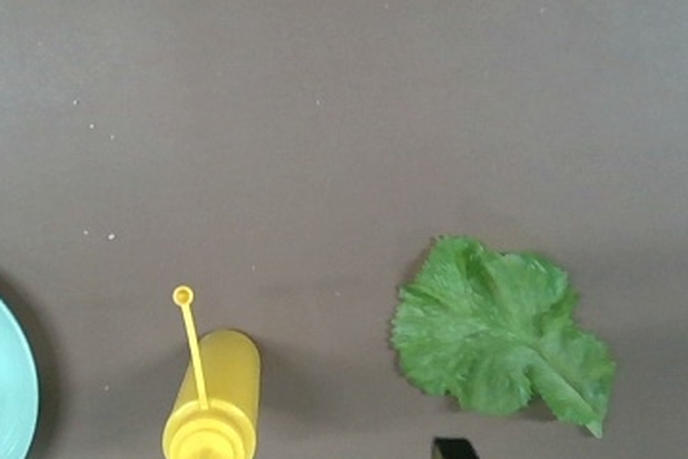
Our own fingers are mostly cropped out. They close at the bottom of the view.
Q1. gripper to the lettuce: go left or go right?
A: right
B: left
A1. A: right

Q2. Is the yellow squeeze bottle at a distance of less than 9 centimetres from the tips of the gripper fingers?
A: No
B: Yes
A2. A: No

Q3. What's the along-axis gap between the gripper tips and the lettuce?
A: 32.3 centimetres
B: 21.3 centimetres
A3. A: 32.3 centimetres

